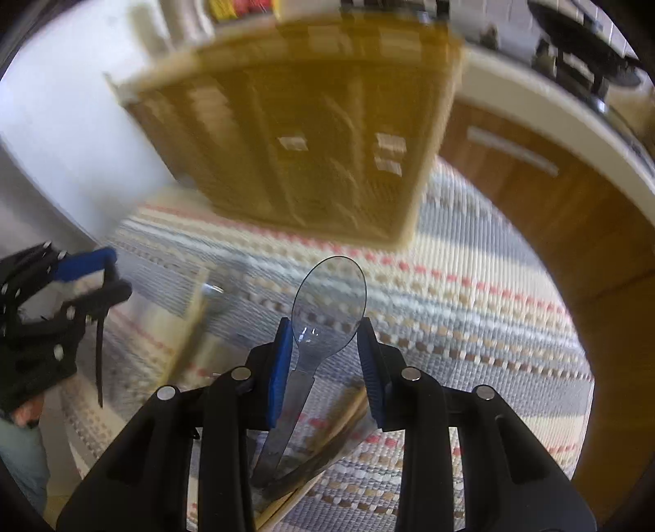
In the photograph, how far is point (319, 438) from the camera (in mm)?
133

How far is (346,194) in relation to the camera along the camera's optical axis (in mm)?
157

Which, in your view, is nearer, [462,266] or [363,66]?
[363,66]

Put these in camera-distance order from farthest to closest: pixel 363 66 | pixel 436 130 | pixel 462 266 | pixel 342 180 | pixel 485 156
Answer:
pixel 485 156 → pixel 462 266 → pixel 342 180 → pixel 436 130 → pixel 363 66

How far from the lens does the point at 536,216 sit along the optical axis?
32.1 cm

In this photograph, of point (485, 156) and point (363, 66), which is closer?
point (363, 66)

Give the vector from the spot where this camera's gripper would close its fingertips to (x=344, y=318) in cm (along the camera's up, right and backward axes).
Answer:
(0.6, 1.0, -1.8)

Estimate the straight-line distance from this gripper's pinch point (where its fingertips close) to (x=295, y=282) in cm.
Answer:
6.3

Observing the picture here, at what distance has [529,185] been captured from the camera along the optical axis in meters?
0.277

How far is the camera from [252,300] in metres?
0.180

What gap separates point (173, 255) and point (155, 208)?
8.4cm

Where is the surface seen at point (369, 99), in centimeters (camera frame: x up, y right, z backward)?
(7.4, 1.9, -9.3)

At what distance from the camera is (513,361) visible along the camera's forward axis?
0.137m

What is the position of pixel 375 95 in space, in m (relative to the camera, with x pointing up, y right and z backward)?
(0.075, 0.021, -0.090)

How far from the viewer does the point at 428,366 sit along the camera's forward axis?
0.146 metres

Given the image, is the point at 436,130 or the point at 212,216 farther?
the point at 212,216

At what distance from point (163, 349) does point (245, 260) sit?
0.106 m

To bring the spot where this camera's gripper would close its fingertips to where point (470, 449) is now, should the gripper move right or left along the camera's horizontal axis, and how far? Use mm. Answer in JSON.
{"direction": "right", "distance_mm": 41}

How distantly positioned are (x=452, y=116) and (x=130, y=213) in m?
0.418

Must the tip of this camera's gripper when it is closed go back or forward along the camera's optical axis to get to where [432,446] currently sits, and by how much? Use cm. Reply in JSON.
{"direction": "back", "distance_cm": 8.4}

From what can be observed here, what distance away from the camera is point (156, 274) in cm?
20.0

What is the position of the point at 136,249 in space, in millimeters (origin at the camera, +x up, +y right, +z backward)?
(20, -207, -217)

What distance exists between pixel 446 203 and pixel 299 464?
22.7cm

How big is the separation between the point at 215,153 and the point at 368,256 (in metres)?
0.133

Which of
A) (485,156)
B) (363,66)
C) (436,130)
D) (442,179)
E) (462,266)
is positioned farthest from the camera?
(485,156)

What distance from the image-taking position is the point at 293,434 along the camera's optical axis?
135mm

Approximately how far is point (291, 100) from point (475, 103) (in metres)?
0.243
